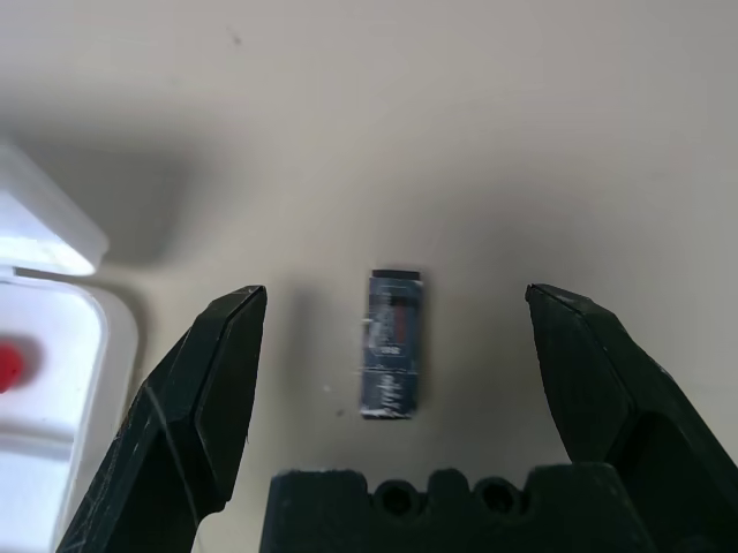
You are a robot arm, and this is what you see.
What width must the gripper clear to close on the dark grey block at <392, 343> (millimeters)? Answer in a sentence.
To grasp the dark grey block at <392, 343>, the gripper must open about 17mm.
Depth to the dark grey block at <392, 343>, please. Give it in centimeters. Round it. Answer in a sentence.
From where the picture was taken, the dark grey block at <392, 343> is about 13cm away.
